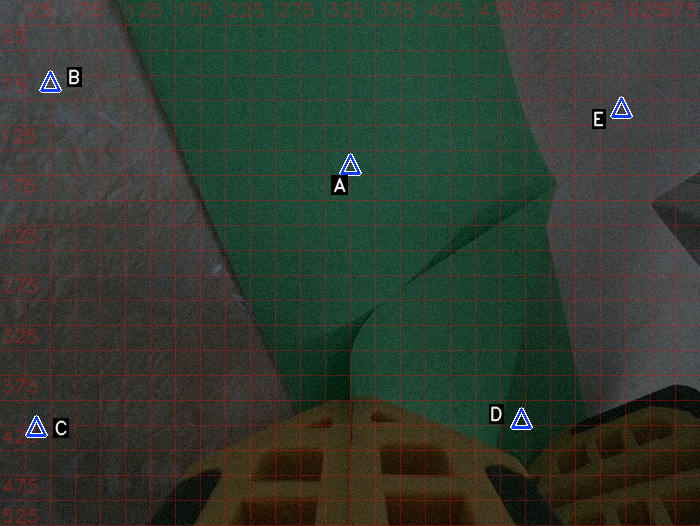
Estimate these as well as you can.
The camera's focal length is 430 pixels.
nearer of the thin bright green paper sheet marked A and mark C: Mark C
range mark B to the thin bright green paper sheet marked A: 5.6 cm
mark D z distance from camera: 13.9 cm
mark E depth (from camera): 16.2 cm
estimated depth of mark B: 6.3 cm
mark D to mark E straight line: 12.2 cm
